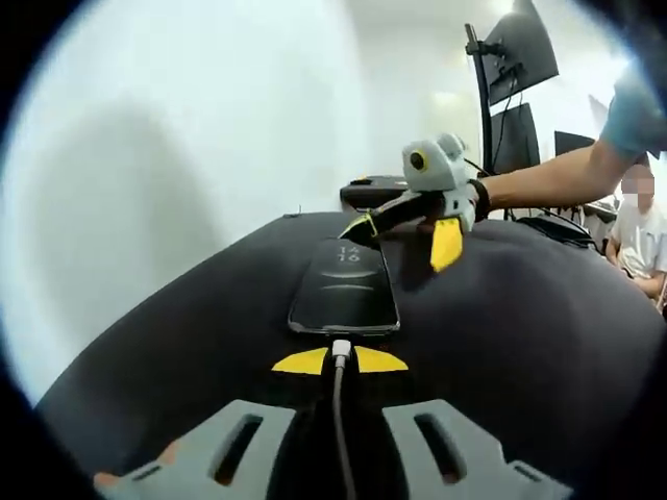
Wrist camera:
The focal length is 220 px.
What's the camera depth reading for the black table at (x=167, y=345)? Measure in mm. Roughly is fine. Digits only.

116

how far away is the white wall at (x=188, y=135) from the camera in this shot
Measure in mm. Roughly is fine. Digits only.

207

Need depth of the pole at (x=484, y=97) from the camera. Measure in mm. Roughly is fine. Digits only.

484

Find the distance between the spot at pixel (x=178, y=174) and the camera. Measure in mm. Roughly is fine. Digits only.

207

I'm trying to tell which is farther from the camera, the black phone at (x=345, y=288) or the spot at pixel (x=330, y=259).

spot at pixel (x=330, y=259)

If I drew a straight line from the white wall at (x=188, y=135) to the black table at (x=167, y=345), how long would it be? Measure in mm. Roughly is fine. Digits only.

245

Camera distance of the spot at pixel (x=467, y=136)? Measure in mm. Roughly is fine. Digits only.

1606

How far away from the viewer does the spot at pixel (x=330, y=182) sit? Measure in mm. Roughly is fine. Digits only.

822

